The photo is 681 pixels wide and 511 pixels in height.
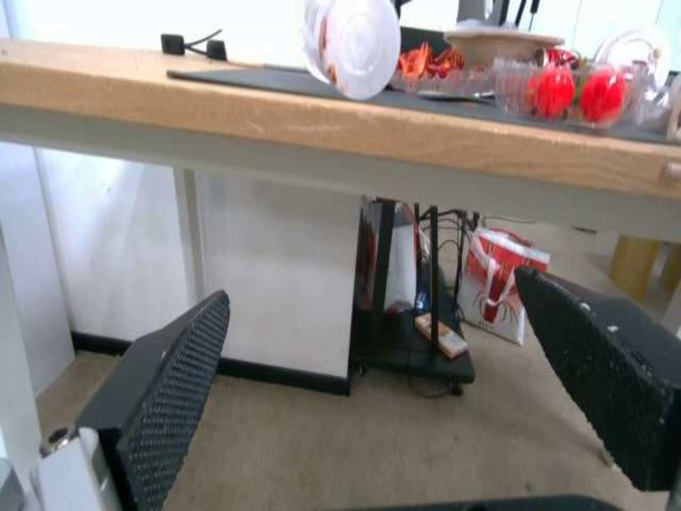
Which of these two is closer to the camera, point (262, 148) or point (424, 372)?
point (262, 148)

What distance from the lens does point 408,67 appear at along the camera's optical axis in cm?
35.8

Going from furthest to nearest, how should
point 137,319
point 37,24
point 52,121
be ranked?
1. point 137,319
2. point 37,24
3. point 52,121

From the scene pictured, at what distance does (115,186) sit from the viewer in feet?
3.08

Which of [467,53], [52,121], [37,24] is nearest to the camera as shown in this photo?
[52,121]

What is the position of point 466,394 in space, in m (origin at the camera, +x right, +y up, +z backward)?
(0.407, -0.327, -1.157)

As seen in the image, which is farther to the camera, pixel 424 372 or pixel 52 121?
pixel 424 372

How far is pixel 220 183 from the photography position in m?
0.92

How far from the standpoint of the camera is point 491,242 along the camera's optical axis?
4.575 ft

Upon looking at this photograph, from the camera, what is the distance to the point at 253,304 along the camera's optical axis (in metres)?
1.02

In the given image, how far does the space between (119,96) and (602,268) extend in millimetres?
2620

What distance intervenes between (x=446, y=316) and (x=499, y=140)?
3.986ft

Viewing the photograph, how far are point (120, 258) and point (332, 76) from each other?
1014 millimetres

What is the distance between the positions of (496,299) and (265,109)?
4.436ft

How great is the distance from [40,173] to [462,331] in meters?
1.48

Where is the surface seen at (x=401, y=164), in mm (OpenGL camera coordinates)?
(39, 51, -236)

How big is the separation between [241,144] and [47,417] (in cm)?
105.3

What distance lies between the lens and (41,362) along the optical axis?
3.171 ft

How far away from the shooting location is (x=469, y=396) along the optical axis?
115.3 cm

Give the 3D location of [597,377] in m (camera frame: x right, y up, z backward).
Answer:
(0.059, -0.020, -0.081)

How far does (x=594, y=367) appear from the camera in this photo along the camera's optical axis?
0.268ft

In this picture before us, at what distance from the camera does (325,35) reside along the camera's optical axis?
226 mm

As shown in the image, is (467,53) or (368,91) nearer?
(368,91)
